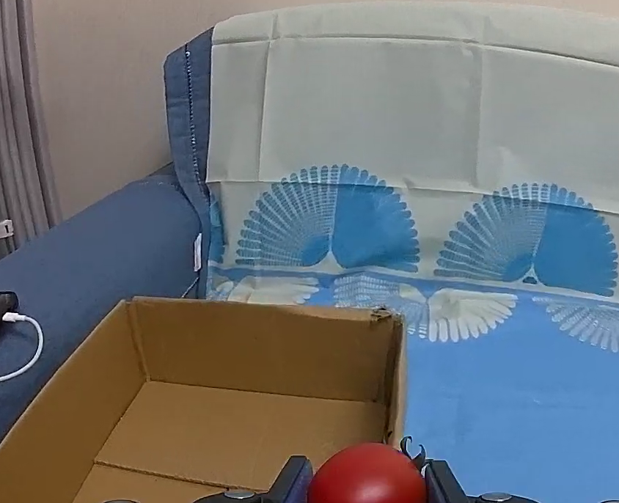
Of the surface at (272,463) and the surface at (173,114), the camera is farther from the surface at (173,114).
Relative to the camera, the surface at (492,454) sits at a depth of 49 cm.
Measured from the camera, the surface at (76,446) is 44 cm away.
